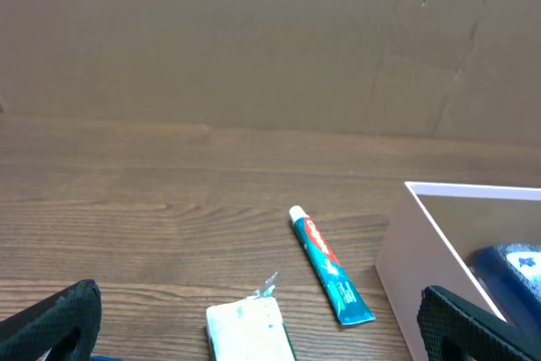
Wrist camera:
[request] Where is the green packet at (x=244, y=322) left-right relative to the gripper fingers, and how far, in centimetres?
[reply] 1.2 cm left
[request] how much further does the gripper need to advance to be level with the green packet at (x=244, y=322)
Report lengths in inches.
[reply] 3.9 in
